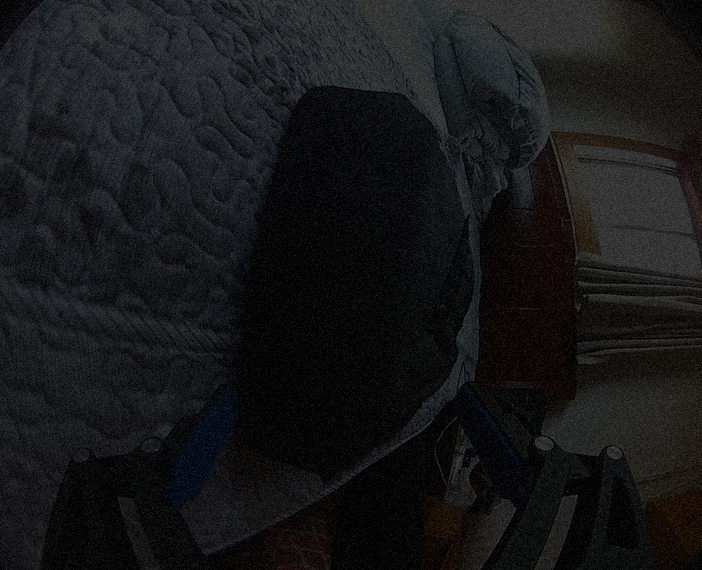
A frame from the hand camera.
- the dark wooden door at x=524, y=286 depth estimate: 137.8 centimetres
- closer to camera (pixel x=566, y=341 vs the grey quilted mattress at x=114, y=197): The grey quilted mattress at x=114, y=197
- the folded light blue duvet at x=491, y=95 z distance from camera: 81.4 centimetres
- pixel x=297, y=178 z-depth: 16.3 centimetres
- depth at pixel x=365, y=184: 15.1 centimetres
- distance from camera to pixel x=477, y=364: 141.3 centimetres
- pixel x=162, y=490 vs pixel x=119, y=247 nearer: Pixel x=162, y=490
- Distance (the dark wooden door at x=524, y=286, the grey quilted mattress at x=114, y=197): 166.3 centimetres
